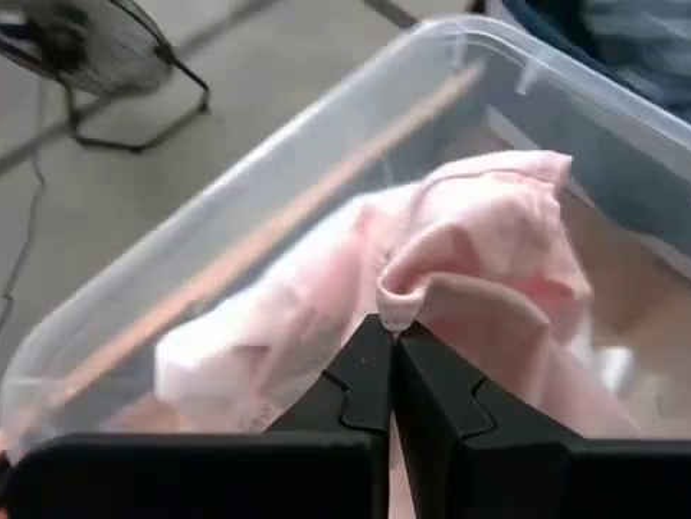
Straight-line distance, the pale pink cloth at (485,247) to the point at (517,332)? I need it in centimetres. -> Close to 2.3 centimetres.
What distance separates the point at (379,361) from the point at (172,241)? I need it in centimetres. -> Somewhere around 12.4 centimetres.
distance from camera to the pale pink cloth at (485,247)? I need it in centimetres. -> The camera is 10.9 centimetres from the pale pink cloth at (485,247).
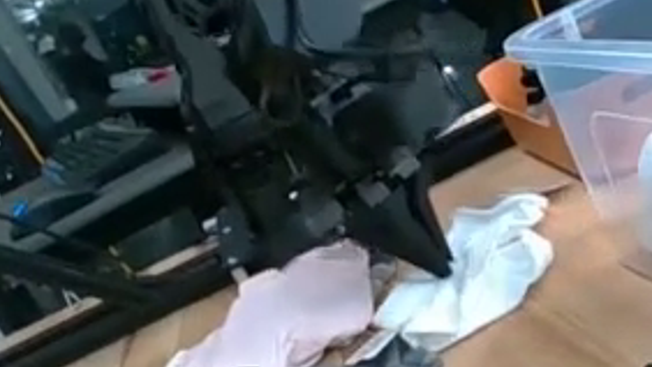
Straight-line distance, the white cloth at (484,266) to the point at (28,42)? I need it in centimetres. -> Close to 352.3 centimetres.
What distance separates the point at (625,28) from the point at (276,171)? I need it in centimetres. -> Somewhere around 36.0 centimetres.
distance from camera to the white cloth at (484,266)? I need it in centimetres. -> The camera is 49.6 centimetres from the white cloth at (484,266).
